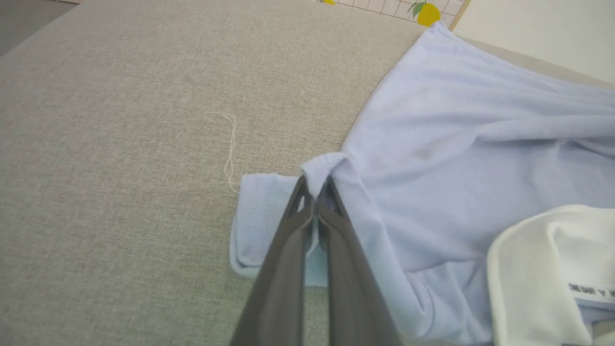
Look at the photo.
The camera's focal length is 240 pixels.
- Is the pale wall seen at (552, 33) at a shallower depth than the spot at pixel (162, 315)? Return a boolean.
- False
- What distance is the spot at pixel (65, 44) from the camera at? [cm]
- It's roughly 21.7 centimetres from the lens.
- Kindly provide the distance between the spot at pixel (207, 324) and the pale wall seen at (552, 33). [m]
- 1.464 metres
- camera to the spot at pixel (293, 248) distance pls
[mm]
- The depth is 69 millimetres.
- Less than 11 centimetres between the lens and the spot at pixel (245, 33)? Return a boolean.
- False
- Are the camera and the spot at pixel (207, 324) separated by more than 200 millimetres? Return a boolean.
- False
